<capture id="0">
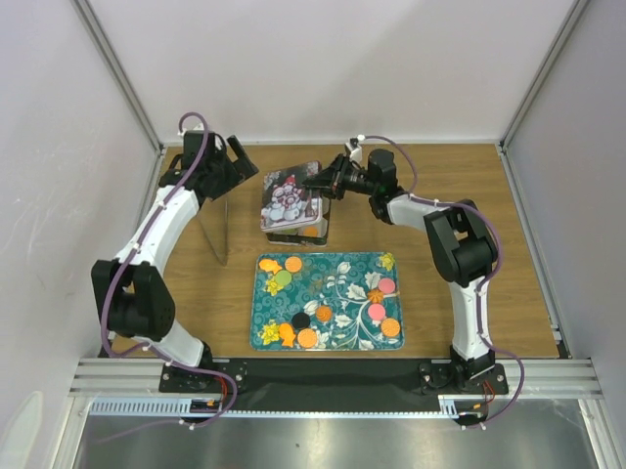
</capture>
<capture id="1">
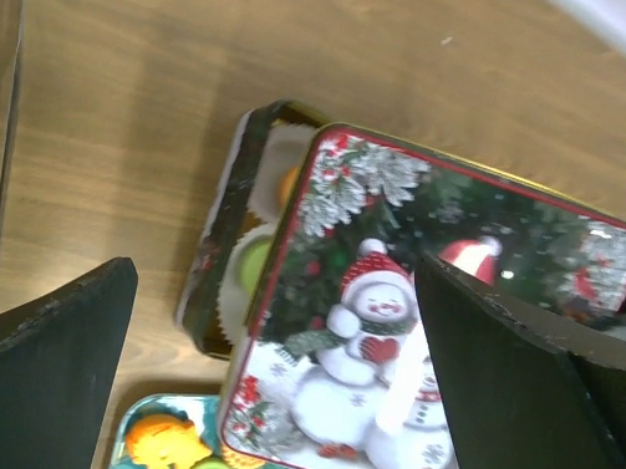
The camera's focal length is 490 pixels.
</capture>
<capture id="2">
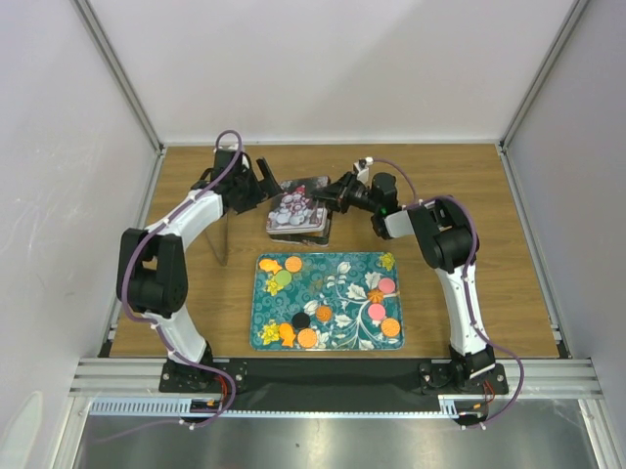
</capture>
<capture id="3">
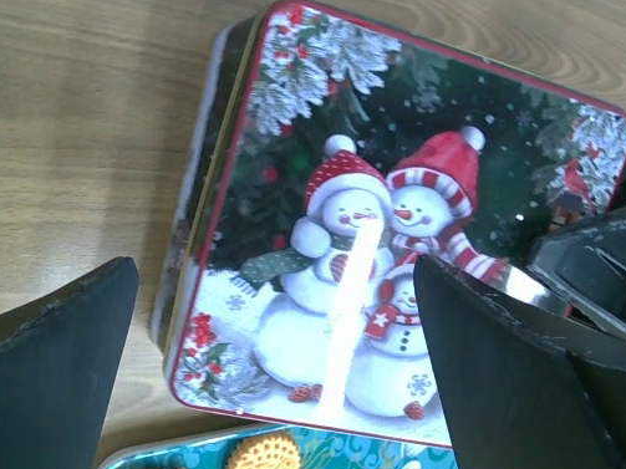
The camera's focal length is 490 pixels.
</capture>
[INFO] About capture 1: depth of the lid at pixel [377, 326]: 9.1 inches
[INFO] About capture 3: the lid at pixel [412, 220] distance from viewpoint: 7.7 inches
